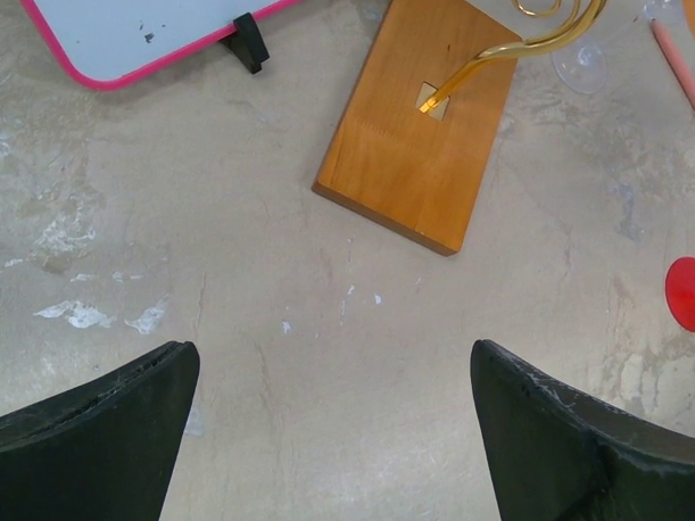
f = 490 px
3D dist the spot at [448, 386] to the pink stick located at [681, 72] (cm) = 44
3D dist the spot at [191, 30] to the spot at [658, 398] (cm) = 49
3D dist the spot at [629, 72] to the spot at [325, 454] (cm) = 48
